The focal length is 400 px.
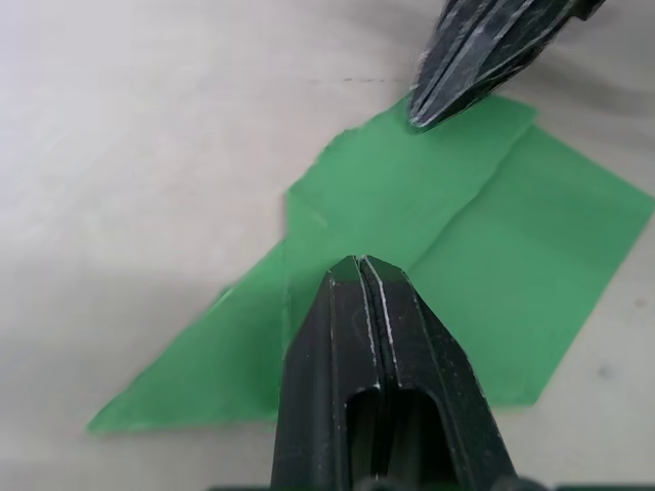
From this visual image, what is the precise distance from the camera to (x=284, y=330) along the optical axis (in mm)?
97

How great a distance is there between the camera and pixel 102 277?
0.108 metres

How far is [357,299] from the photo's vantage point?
0.235 feet

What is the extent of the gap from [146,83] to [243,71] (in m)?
0.035

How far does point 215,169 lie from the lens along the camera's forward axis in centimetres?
12.6

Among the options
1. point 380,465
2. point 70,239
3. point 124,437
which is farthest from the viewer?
point 70,239

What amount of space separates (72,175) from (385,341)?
11.4 centimetres

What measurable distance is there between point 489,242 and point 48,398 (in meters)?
0.120

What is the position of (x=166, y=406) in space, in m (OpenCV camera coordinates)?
(-0.036, 0.036, 0.089)

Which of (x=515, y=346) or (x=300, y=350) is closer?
(x=300, y=350)

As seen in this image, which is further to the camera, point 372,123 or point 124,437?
point 372,123

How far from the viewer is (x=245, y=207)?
11.9cm

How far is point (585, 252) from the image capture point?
0.395ft

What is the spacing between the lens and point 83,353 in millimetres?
96

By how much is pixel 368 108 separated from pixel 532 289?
77 millimetres

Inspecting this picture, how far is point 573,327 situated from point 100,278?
13.0 centimetres

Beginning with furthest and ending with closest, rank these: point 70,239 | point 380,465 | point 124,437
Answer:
point 70,239, point 124,437, point 380,465

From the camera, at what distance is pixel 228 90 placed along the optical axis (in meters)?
0.143

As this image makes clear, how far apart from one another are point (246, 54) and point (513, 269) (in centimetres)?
12.1

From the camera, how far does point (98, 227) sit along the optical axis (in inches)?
4.57

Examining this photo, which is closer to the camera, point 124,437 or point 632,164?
point 124,437

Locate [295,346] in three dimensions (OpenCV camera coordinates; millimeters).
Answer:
(-6, 17, 69)

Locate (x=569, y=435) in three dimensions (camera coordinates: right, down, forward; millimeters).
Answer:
(59, 46, 96)
